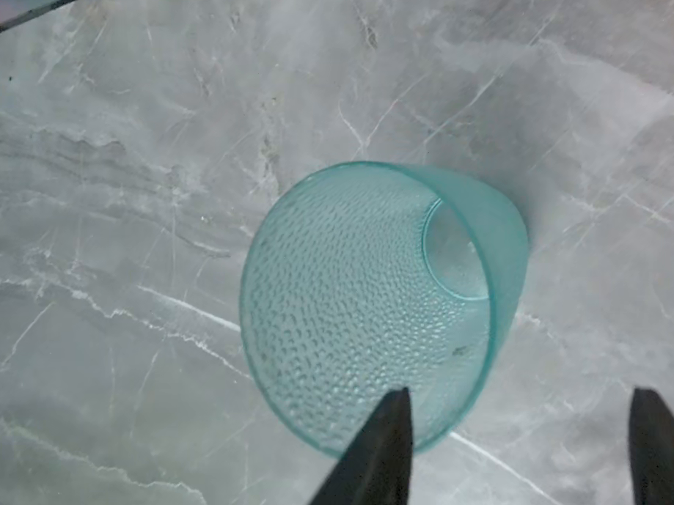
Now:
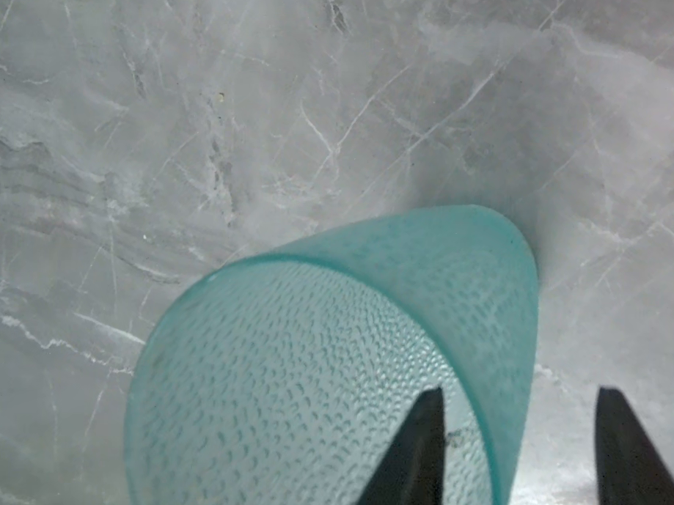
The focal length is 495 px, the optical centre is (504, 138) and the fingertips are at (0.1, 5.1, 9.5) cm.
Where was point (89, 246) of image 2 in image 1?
[153, 227]
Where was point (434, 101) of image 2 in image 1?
[446, 102]
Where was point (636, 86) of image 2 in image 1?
[605, 87]
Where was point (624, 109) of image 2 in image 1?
[596, 105]
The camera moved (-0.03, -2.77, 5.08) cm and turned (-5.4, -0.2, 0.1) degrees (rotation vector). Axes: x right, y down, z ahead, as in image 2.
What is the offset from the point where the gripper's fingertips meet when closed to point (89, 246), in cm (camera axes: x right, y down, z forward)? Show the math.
Match in image 1: (153, 227)
Lens distortion: small
With the camera's turn undone = (153, 227) rotated by (5.4, 0.2, -0.1) degrees = (160, 180)
Disparity in x = 160 - 89 = 71 px
Pixels from centre = 160 - 504 = -344 px
Depth = (focal length · move right - pixels from centre · move ahead) / disparity = (495 · (-0.03) - (-344) · 5.08) / 71 = (-14.85 - (-1747.52)) / 71 = 1732.67 / 71 = 24.4 cm
Right of the camera ≈ -20.6 cm
Down from the camera ≈ 5.0 cm
Offset = (right, down, depth) - fingertips = (-20.6, 5.0, 24.4) - (0.1, 5.1, 9.5) = (-20.7, -0.1, 14.9) cm
Between the fingers? no
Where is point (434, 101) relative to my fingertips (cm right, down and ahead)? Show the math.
Match in image 1: (446, 102)
Lens distortion: small
With the camera's turn undone = (446, 102) rotated by (5.4, 0.2, -0.1) degrees = (447, 55)
Disparity in y = 55 - 101 = -46 px
Pixels from centre = 55 - 138 = -83 px
Depth = (focal length · move down - pixels from centre · move ahead) / disparity = (495 · (-2.77) - (-83) · 5.08) / (-46) = (-1371.15 - (-421.64)) / (-46) = -949.51 / (-46) = 20.6 cm
Right of the camera = (x - centre x) · depth / focal length = (434 - 504) · 20.6 / 495 = -2.9 cm
Down from the camera = (y - centre y) · depth / focal length = (101 - 138) · 20.6 / 495 = -1.5 cm
Offset = (right, down, depth) - fingertips = (-2.9, -1.5, 20.6) - (0.1, 5.1, 9.5) = (-3.0, -6.6, 11.1) cm
Between the fingers? no
